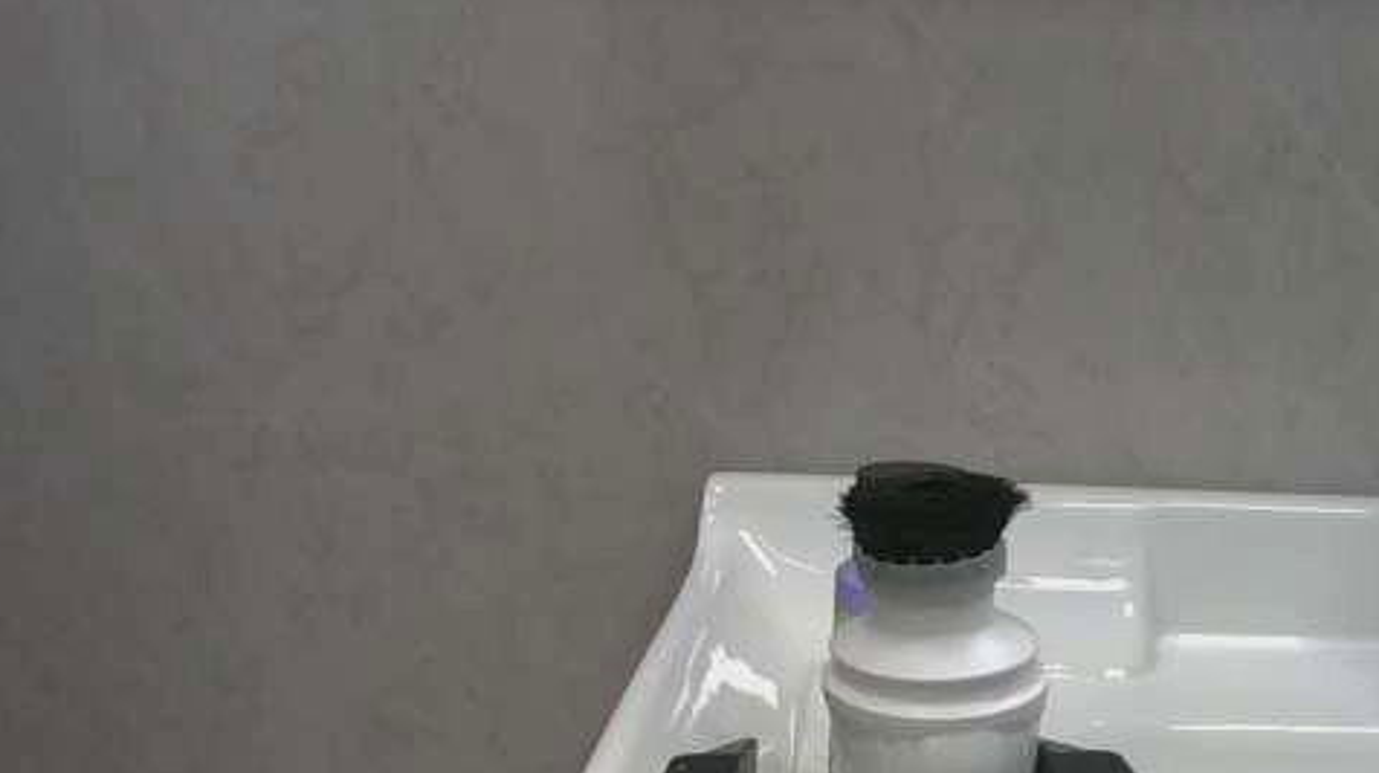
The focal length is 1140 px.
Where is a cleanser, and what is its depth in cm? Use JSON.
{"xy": [928, 719], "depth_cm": 19.2}
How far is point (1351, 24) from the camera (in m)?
0.519
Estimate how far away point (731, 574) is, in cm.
51.6
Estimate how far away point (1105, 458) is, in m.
0.572
